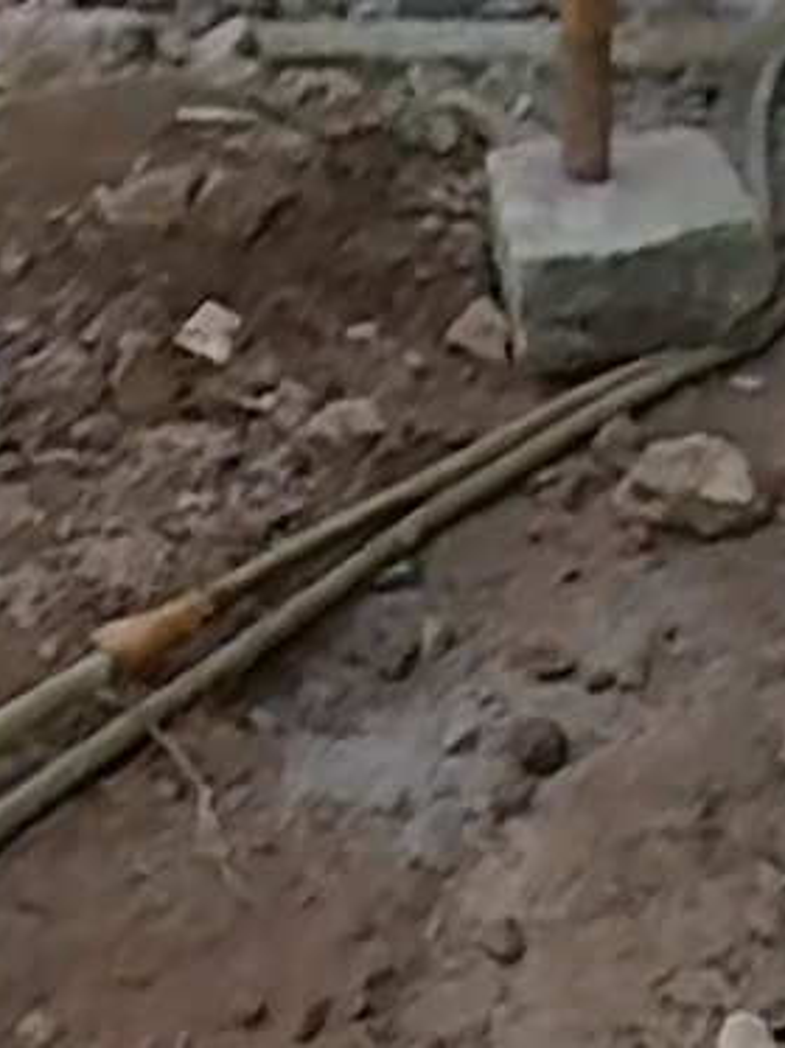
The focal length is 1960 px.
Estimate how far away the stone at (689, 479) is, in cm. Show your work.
Endpoints: (613, 497), (763, 498)
Real size ≈ 10.4 cm
Size in the image = √((763 - 613)² + (498 - 497)²) = 150 px
Distance = focal length × real size / size in the image = 1960 × 10.4 / 150 = 135.9 cm
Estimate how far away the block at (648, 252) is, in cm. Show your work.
Endpoints: (492, 252), (772, 252)
Real size ≈ 22.1 cm
Size in the image = 772 - 492 = 280 px
Distance = focal length × real size / size in the image = 1960 × 22.1 / 280 = 154.7 cm
